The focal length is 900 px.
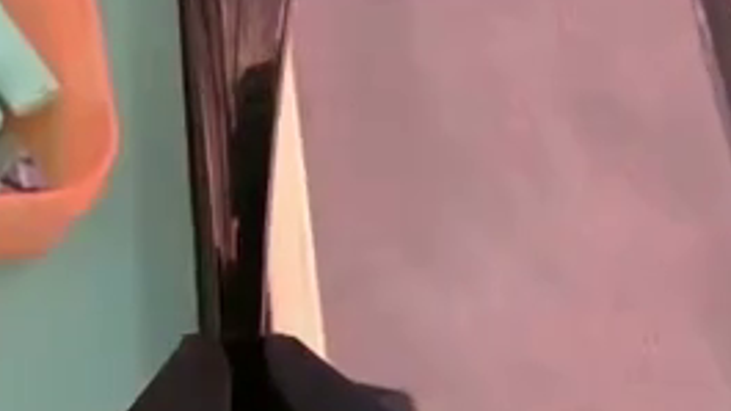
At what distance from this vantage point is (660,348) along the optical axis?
1400 millimetres

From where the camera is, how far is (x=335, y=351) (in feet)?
3.98

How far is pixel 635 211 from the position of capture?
4.877 feet

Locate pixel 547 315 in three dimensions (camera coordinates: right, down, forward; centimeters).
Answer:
(24.8, 15.8, 135.5)

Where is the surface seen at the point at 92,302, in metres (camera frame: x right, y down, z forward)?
(-0.090, 0.032, 0.287)

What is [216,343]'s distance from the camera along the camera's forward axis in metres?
0.10

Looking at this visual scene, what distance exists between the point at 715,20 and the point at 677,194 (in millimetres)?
374

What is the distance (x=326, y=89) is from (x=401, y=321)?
365 mm

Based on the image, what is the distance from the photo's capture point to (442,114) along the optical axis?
1.43 metres

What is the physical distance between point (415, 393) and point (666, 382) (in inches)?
15.12

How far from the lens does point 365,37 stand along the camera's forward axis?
1.44 meters

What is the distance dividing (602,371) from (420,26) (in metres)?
0.59

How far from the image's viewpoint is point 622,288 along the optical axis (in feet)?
4.66

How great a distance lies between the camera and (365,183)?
52.44 inches

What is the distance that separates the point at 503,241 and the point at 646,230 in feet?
0.80

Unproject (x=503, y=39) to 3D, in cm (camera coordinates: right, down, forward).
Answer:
(21.1, -26.5, 153.3)

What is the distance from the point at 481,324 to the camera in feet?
4.29

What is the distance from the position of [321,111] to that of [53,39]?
3.484 ft
